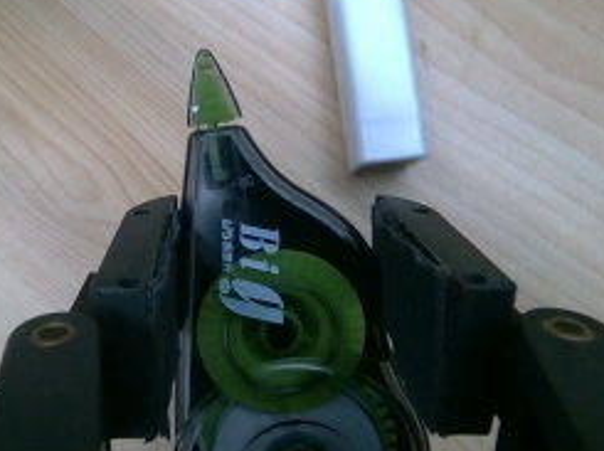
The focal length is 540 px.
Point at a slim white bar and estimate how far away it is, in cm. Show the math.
Pixel: (368, 40)
Opposite edges: (331, 38), (404, 27)
Span in pixels = √((404 − 331)² + (38 − 27)²) = 74 px
True span ≈ 2.1 cm
Depth = focal length × true span / span in pixels = 540 × 2.1 / 74 = 15.3 cm
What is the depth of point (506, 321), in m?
0.071
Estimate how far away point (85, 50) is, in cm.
17.6
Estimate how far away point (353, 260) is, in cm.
9.1
